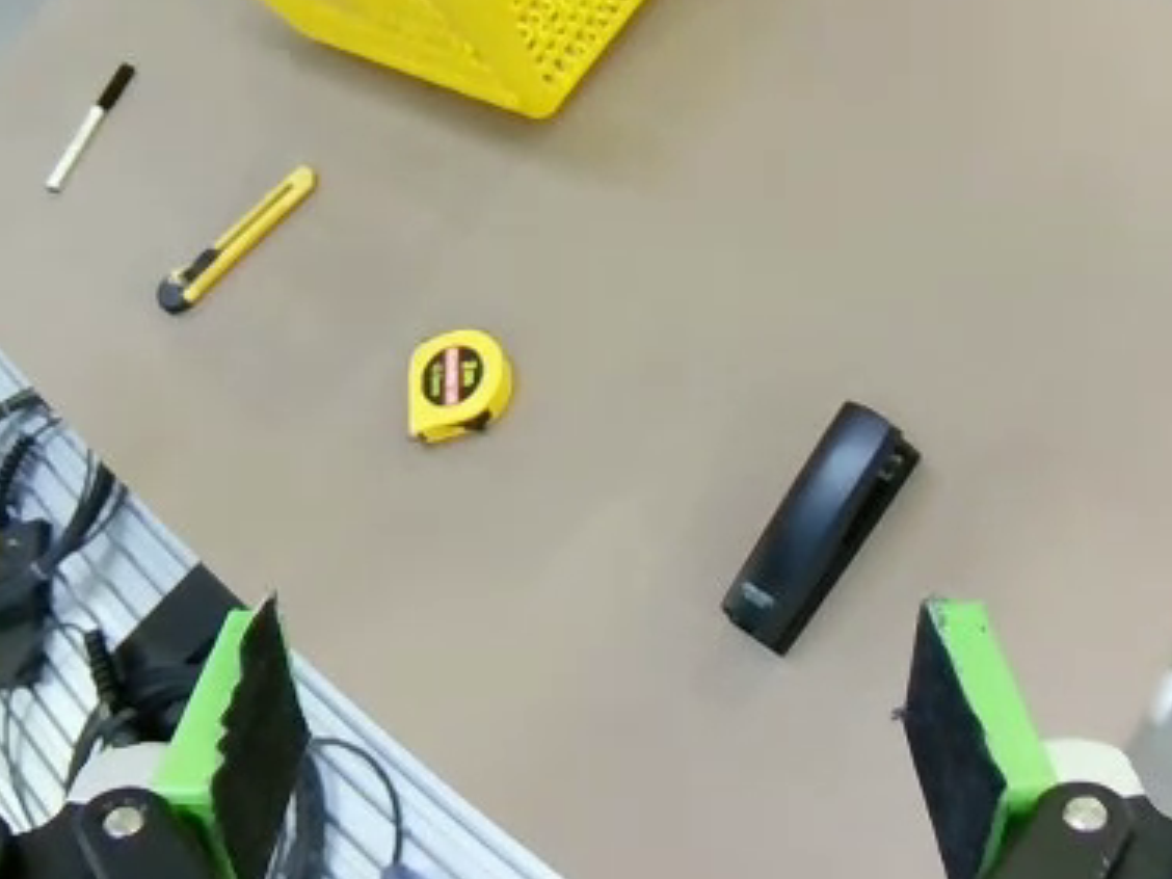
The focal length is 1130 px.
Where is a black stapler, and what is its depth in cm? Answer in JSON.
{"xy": [824, 518], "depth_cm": 48.8}
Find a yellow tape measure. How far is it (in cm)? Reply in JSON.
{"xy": [459, 384], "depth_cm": 62.9}
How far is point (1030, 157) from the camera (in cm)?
59.5
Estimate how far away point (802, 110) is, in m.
0.667
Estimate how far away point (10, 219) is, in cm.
92.2
